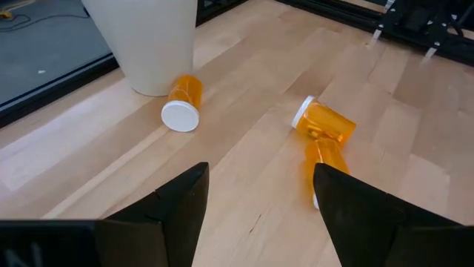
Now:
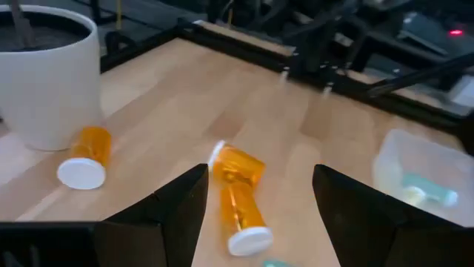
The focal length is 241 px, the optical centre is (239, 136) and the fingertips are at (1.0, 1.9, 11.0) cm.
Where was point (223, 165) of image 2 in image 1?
[308, 121]
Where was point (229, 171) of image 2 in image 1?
[313, 129]
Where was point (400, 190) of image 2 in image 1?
out of view
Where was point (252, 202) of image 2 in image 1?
[340, 158]
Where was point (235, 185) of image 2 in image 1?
[321, 141]
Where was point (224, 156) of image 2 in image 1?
[310, 112]
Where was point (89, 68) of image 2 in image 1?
[187, 20]
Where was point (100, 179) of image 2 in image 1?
[194, 123]
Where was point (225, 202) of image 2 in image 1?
[311, 155]
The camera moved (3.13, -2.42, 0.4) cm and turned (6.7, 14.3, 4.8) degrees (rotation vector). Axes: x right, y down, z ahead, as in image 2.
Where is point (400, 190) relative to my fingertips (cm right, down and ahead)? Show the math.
In image 1: out of view, so can't triangulate
Depth ~ 28.5 cm
Right of the camera ~ 19.3 cm
Down from the camera ~ 6.5 cm
From the fingertips = (right, down, depth) - fingertips = (19.3, 6.5, 28.5) - (1.0, 1.9, 11.0) = (18.3, 4.6, 17.5) cm
Would closing now pinch that exact spot? no
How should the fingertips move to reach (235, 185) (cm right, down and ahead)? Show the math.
In image 1: (321, 141)
Lens distortion: small
Without the rotation = (321, 141) rotated by (-6.7, -14.3, -4.8) degrees = (260, 164)
Disparity in x = 260 - 235 = 25 px
Pixels from centre = 260 - 239 = 21 px
Depth = (focal length * move right - pixels from centre * move ahead) / disparity = (241 * 3.13 - 21 * 0.4) / 25 = (754.33 - 8.4) / 25 = 745.93 / 25 = 29.8 cm
Right of the camera = (x - centre x) * depth / focal length = (235 - 239) * 29.8 / 241 = -0.5 cm
Down from the camera = (y - centre y) * depth / focal length = (185 - 136) * 29.8 / 241 = 6.1 cm
From the fingertips = (right, down, depth) - fingertips = (-0.5, 6.1, 29.8) - (1.0, 1.9, 11.0) = (-1.5, 4.2, 18.8) cm
Would closing now pinch that exact spot? no
